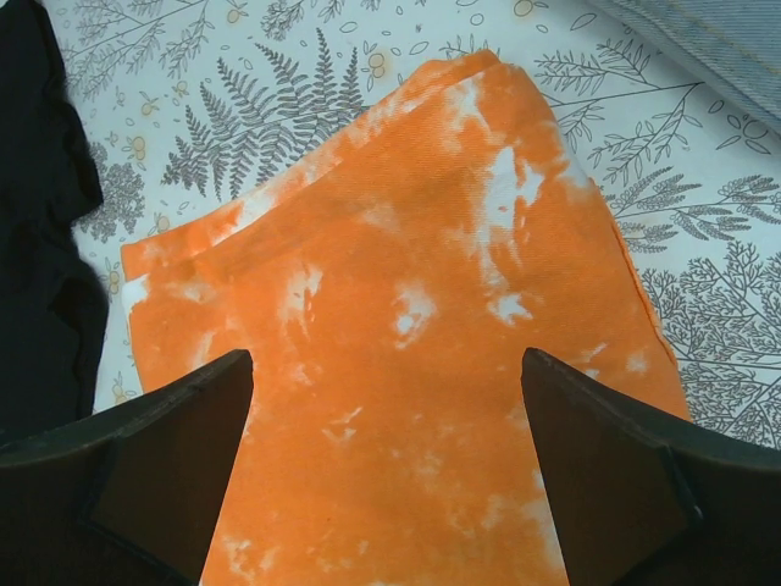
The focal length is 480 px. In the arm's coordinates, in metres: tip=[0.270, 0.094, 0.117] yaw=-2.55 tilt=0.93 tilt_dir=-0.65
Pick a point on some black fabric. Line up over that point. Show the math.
Black fabric: at (53, 298)
Going straight down, the gripper lands at: (450, 339)
Offset right in the picture ~ -0.304 m
Offset up in the picture ~ 0.017 m
Picture right, in the arm's axes = (cos(yaw), sin(yaw)) = (cos(-2.55), sin(-2.55)) = (-0.830, -0.558)
Picture up, in the arm's axes = (-sin(yaw), cos(yaw)) = (0.558, -0.830)
Move = offset right * picture right + offset up * picture up = -0.304 * (-0.830, -0.558) + 0.017 * (0.558, -0.830) = (0.262, 0.156) m
New position = tip + move = (0.270, 0.094) + (0.262, 0.156) = (0.532, 0.250) m
Distance to move = sqrt(0.262**2 + 0.156**2) = 0.305 m
Lined up to begin with (within 0.02 m)? 0.305 >= 0.02, so no
